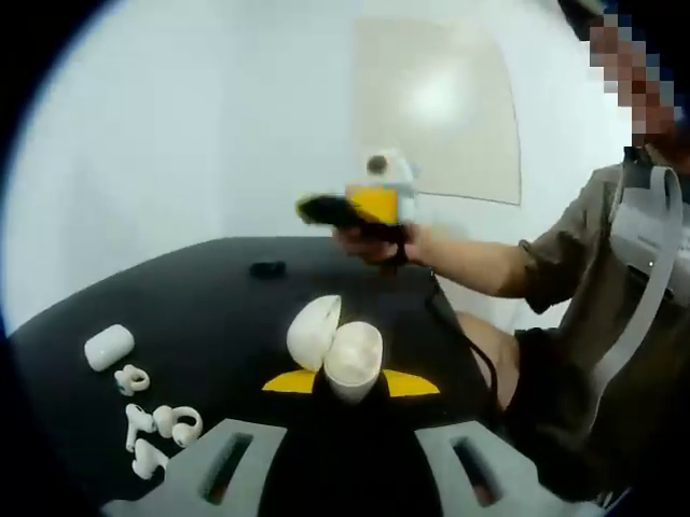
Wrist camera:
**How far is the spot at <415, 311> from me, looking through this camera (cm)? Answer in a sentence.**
In camera coordinates, the spot at <415, 311> has a depth of 22.6 cm.

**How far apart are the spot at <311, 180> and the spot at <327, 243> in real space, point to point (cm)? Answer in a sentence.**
Measured in 3D, the distance from the spot at <311, 180> to the spot at <327, 243> is 25.7 cm.

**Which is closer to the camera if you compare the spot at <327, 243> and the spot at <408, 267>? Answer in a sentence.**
Of the spot at <327, 243> and the spot at <408, 267>, the shallower in depth is the spot at <408, 267>.

